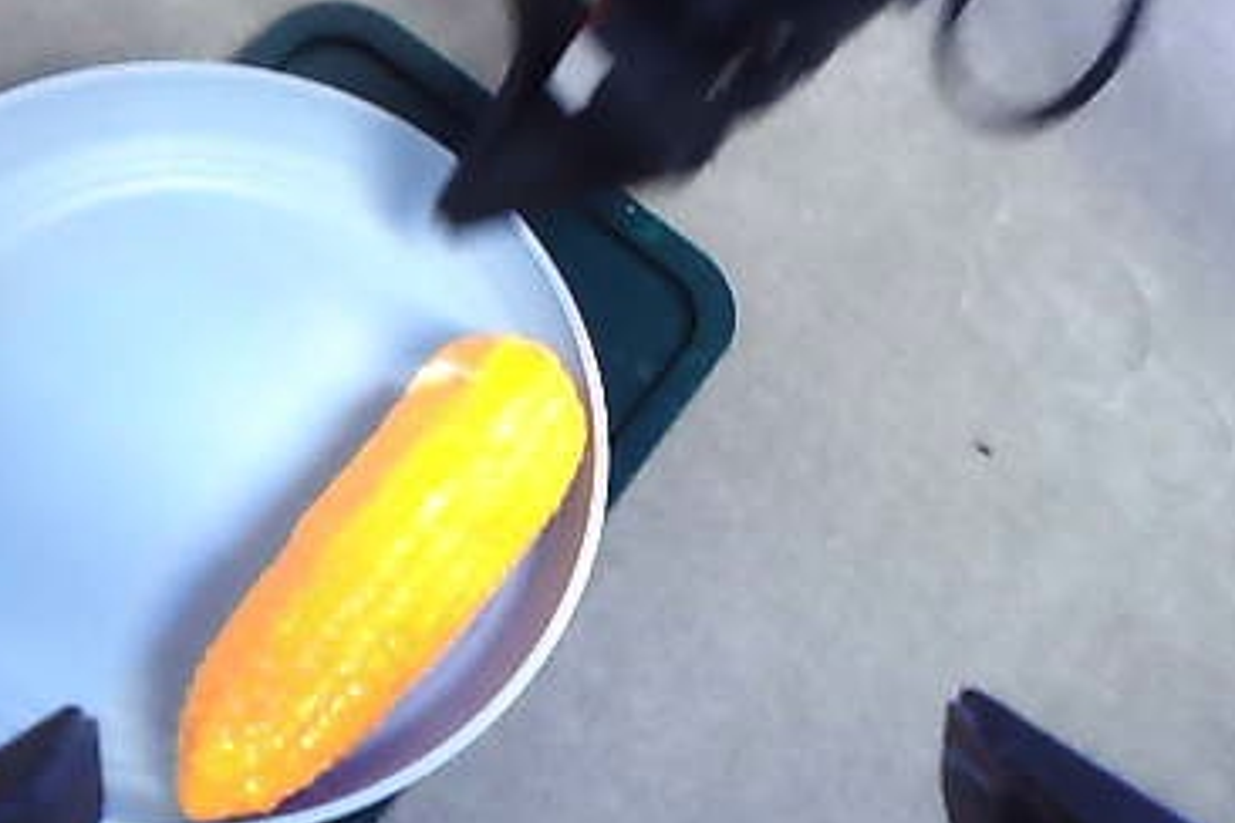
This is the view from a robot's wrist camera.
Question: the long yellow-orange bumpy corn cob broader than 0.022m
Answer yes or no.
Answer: yes

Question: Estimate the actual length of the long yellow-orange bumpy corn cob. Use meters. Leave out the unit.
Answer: 0.137

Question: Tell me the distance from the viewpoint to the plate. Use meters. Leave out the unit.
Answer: 0.407

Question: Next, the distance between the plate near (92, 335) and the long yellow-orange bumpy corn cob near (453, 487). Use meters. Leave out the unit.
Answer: 0.115

